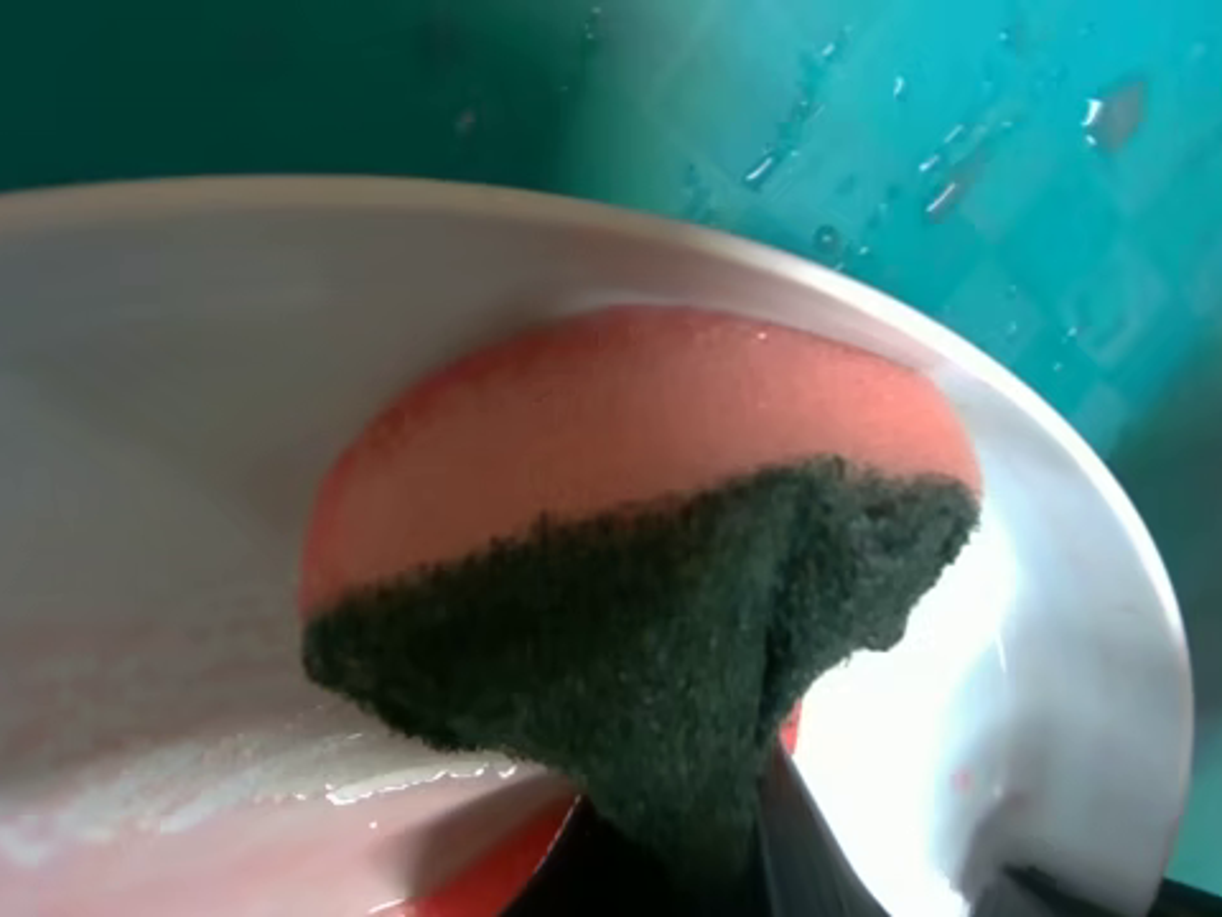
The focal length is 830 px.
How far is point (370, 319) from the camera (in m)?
0.071
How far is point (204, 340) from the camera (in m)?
0.069
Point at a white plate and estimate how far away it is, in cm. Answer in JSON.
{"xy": [148, 340], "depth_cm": 6.8}
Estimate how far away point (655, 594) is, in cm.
7.0
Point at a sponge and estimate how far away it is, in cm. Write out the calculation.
Position in the image: (647, 513)
Edge pixels: (516, 755), (746, 318)
Size in the image = √((746 − 516)² + (755 − 318)²) = 494 px
Actual size ≈ 4.5 cm
Distance = focal length × actual size / size in the image = 830 × 4.5 / 494 = 7.6 cm
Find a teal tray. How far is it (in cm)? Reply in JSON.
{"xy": [1174, 189], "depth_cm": 9.0}
